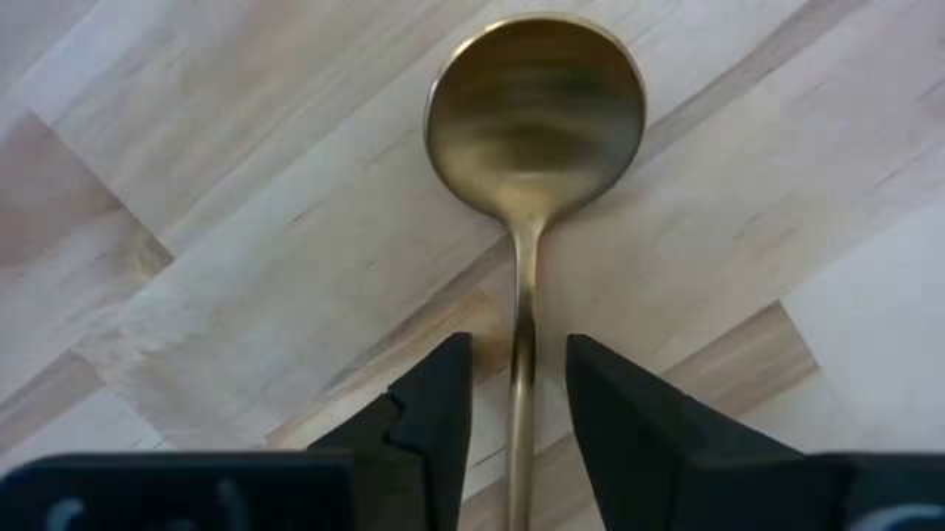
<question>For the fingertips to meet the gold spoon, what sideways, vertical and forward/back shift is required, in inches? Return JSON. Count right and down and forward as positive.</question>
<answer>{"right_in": 0.0, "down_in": -2.1, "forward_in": -0.2}</answer>
